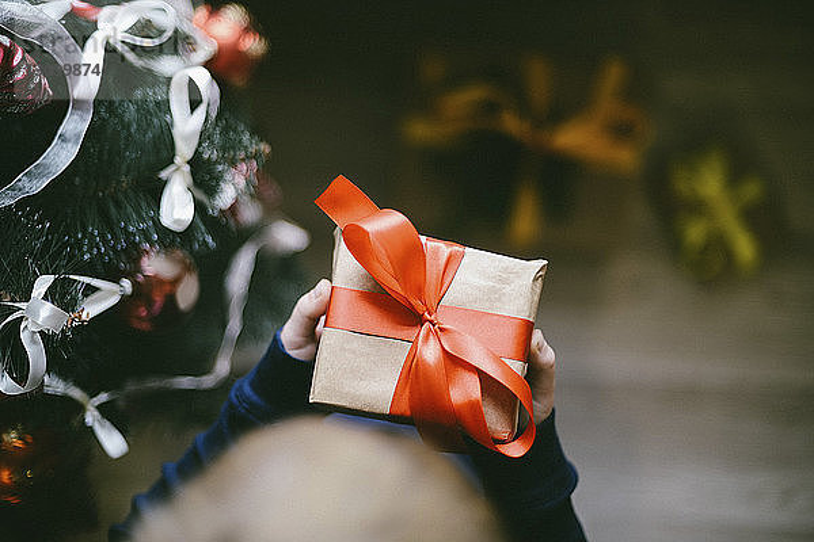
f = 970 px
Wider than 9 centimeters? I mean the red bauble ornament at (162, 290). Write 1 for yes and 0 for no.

0

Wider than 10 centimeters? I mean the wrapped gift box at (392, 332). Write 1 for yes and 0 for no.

1

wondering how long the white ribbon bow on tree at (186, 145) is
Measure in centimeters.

10.8 centimeters

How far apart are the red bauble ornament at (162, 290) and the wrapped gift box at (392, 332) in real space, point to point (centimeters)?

17.4 centimeters

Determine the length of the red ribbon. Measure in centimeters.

20.7 centimeters

